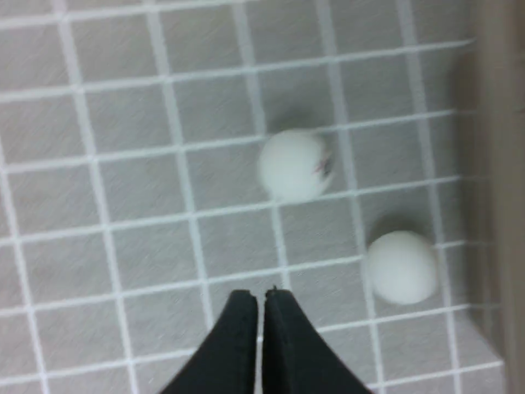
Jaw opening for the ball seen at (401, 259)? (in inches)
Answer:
1.4
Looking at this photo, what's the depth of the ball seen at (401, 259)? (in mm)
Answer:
255
